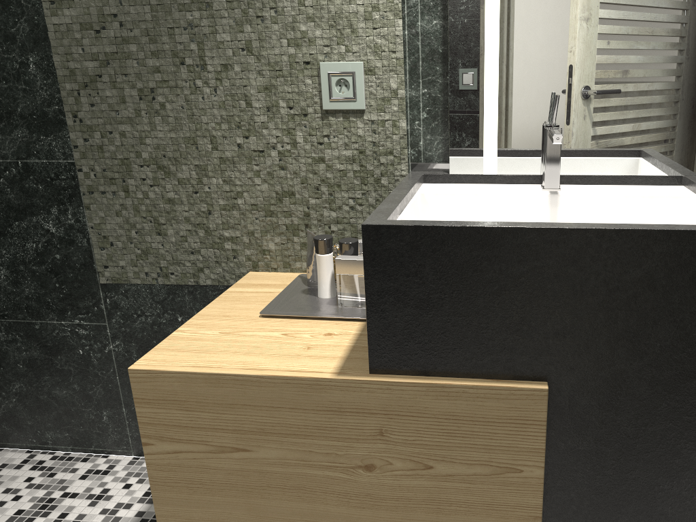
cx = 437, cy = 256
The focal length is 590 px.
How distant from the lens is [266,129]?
5.71ft

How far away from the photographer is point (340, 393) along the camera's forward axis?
1.24 m

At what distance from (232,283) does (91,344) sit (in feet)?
1.94

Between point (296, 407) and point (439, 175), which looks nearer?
point (296, 407)

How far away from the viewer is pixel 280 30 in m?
1.65

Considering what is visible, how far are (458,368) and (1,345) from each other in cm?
180

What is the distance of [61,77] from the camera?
1761mm

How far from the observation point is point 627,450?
1228mm

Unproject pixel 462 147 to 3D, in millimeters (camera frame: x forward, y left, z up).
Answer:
(1647, -71, 302)

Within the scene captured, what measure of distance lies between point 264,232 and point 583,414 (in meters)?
1.11

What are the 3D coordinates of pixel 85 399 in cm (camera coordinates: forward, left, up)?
(211, 125, -51)

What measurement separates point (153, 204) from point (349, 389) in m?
1.03

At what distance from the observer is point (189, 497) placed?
137 centimetres

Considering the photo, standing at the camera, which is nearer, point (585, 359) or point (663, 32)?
point (585, 359)

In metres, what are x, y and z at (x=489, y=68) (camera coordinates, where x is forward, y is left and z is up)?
(1.58, -0.14, 0.50)

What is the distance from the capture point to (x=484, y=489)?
49.9 inches

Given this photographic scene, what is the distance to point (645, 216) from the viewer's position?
152 centimetres

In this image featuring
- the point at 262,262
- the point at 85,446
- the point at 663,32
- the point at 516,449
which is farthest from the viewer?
the point at 85,446

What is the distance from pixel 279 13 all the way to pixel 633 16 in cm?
94

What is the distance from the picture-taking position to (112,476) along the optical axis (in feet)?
6.77

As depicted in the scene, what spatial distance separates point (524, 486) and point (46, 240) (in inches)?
66.7

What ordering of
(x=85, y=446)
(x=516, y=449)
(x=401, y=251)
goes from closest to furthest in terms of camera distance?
1. (x=401, y=251)
2. (x=516, y=449)
3. (x=85, y=446)

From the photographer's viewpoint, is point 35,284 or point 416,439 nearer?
point 416,439
